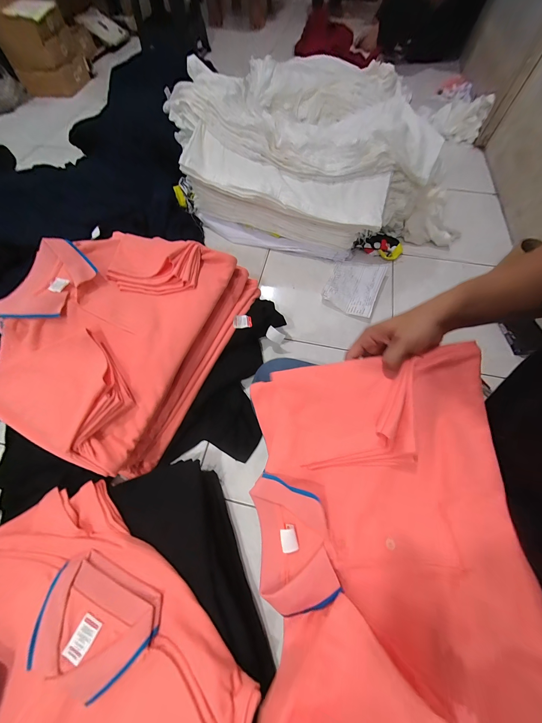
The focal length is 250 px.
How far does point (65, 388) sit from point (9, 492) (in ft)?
0.915

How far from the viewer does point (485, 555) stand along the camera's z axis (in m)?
0.275

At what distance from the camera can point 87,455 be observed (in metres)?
0.425

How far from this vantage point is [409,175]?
700 millimetres

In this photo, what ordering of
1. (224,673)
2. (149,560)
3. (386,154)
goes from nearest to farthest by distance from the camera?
(224,673)
(149,560)
(386,154)

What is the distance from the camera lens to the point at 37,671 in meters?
0.350

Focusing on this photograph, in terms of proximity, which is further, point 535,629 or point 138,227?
point 138,227

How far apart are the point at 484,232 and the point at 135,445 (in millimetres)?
1256

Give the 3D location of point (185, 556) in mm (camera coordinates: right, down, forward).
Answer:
(-147, 334, 433)

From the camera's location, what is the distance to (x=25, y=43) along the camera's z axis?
3.711ft

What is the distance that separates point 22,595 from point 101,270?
576mm

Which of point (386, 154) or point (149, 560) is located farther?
point (386, 154)

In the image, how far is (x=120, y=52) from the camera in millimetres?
1484

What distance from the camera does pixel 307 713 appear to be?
0.797ft

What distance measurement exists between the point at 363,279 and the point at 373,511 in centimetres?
63.3

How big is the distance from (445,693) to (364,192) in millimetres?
885

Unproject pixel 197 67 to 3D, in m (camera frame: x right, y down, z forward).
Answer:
(-0.186, -0.743, 0.640)

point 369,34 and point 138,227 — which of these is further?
point 369,34

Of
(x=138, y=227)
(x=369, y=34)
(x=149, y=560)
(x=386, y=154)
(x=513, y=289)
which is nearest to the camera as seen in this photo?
(x=513, y=289)

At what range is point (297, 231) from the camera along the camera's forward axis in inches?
30.22

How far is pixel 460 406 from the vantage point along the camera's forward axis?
336 mm

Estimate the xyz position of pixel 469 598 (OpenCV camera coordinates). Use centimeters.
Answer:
(20.7, 24.7, 26.4)

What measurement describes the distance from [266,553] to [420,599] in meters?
0.204
